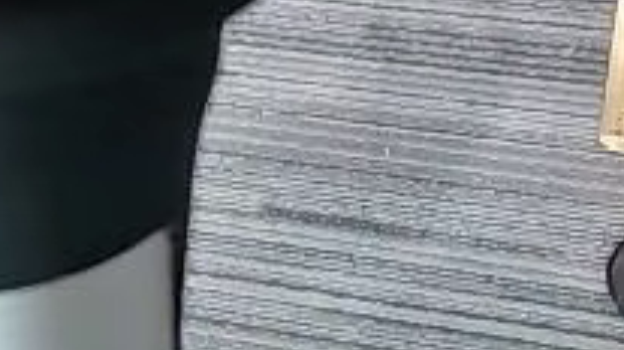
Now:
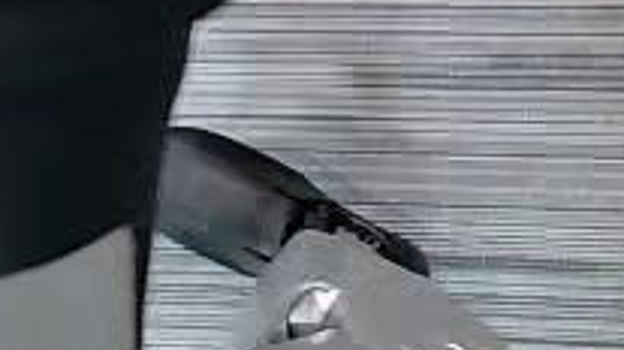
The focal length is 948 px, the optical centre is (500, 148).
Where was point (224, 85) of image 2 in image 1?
hidden
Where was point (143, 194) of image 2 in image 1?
on the gripper
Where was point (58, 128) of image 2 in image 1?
on the gripper
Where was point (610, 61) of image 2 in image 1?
[468, 41]
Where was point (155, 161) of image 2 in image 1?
on the gripper
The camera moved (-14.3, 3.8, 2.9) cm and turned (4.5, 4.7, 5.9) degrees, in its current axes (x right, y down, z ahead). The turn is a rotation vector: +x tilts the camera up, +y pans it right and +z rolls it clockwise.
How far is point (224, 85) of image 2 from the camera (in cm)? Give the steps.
Same point in image 1: hidden, so can't triangulate
Estimated depth ≈ 59.4 cm
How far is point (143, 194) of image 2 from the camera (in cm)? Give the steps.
Same point in image 1: it moves with the camera, so can't triangulate
Estimated depth ≈ 6.9 cm
